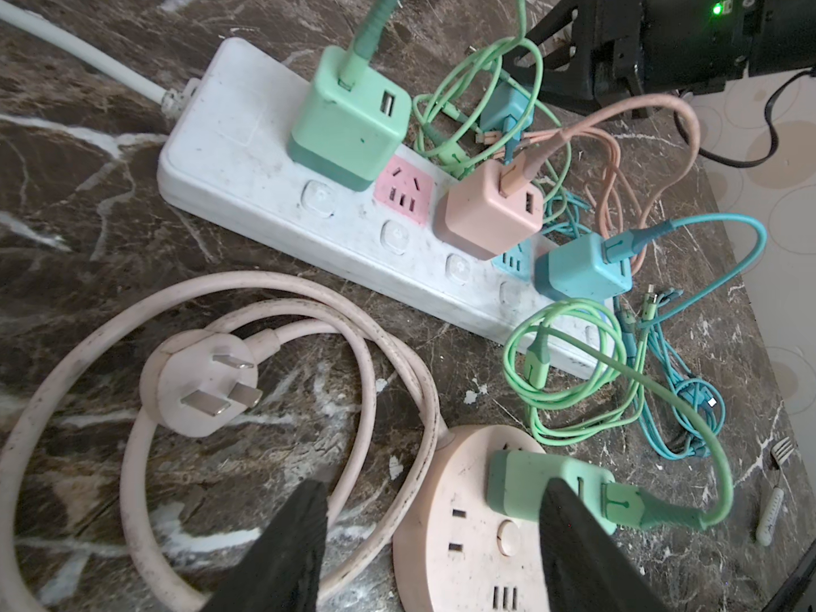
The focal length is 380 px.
### If the wrist turned the camera toward the three-pin plug at <204, 380>, would it be turning left or right?
left

### To make the green cube at <528, 485> bump the three-pin plug at <204, 380> by a sideways shove, should the shove go rightward or leftward, as the camera sees it?
leftward

### In OpenGL-style texture coordinates with v = 0 at the bottom of the image, which has the greater v, the green cube at <528, 485> or the three-pin plug at <204, 380>?
the three-pin plug

### If you traced a finger across the picture starting from its right side, would it hit the white power strip at <244, 139> after the round pink socket at <479, 553>?
yes

